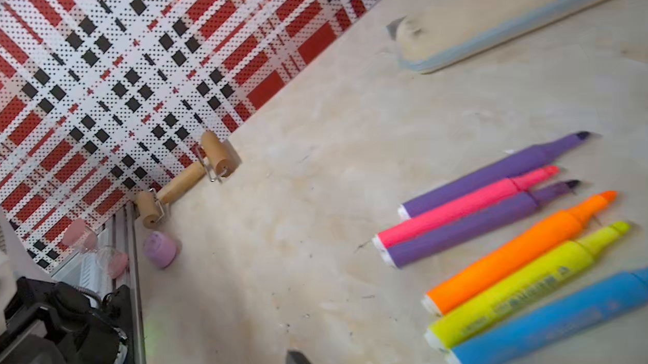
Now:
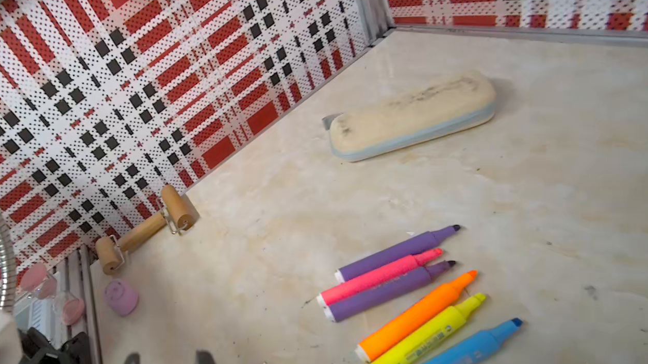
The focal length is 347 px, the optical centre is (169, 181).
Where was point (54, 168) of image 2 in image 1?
[90, 124]
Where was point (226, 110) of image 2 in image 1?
[271, 40]
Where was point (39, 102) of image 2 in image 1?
[66, 55]
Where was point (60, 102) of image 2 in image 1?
[87, 53]
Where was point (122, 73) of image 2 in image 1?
[148, 11]
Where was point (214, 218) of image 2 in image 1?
[256, 161]
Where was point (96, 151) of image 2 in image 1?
[130, 102]
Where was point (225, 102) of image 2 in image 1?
[269, 30]
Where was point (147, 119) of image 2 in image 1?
[180, 61]
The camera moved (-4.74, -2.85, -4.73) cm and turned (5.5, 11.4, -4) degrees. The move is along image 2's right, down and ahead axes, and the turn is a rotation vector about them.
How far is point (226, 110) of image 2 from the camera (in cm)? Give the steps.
Same point in image 1: (271, 40)
Lens distortion: small, but non-square pixels can throw off triangulation
Estimated depth: about 69.7 cm
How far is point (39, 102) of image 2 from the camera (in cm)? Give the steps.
Same point in image 1: (66, 55)
Lens distortion: small, but non-square pixels can throw off triangulation
Estimated depth: about 58.6 cm
